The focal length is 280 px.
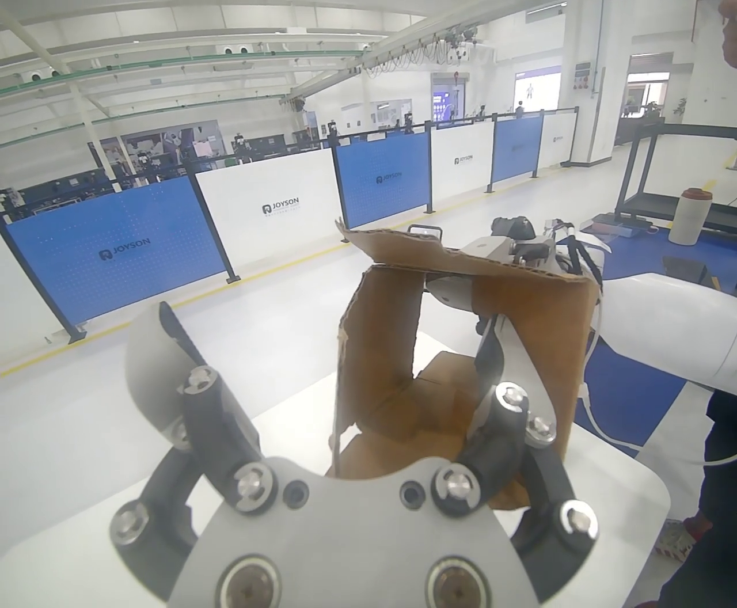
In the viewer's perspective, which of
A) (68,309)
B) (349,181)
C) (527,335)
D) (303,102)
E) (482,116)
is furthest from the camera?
(303,102)

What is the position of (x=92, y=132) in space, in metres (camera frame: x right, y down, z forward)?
(-3.699, -2.384, 3.506)

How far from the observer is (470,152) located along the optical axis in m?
3.971

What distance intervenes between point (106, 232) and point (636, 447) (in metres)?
3.364

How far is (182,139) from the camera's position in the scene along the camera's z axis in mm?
4190

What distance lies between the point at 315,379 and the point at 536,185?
4964 mm

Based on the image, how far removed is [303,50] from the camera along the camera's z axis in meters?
4.688

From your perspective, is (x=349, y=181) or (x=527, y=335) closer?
(x=527, y=335)

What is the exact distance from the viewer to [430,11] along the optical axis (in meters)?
4.525

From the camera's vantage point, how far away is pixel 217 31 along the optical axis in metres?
3.760

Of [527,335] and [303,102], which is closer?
[527,335]

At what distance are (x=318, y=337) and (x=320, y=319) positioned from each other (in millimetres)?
223

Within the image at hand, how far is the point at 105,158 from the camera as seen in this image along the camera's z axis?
11.872ft

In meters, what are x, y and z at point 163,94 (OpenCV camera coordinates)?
(-3.020, -3.242, 3.995)

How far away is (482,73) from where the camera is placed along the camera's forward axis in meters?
5.363

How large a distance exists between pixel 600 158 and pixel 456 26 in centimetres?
356.1

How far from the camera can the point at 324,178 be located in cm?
312.3

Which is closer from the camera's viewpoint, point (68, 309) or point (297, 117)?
point (68, 309)

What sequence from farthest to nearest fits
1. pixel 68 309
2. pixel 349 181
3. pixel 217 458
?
pixel 349 181, pixel 68 309, pixel 217 458

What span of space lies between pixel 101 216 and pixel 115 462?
6.575 ft

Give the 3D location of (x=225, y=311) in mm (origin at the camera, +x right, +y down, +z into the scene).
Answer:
(-1224, 64, 2522)

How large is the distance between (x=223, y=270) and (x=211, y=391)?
322.8 cm

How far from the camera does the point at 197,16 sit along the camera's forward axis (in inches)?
140.20
